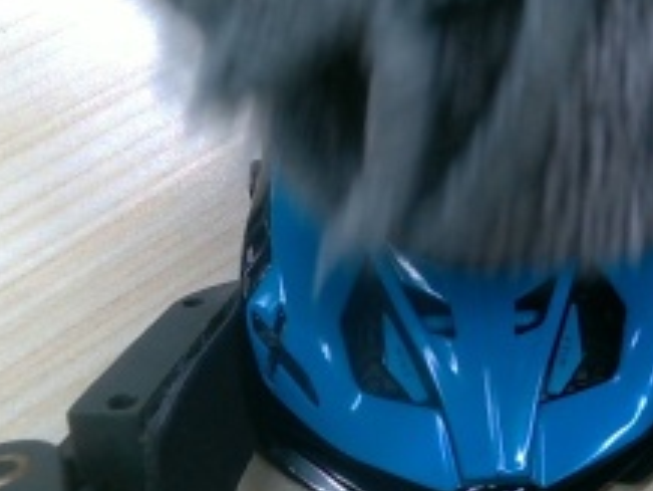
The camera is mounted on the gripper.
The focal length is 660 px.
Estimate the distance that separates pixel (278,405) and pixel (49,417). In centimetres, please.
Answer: 5.0 centimetres
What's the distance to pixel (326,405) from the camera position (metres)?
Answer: 0.079 metres
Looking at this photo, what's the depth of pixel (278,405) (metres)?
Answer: 0.082 metres
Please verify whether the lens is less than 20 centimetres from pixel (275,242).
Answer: yes
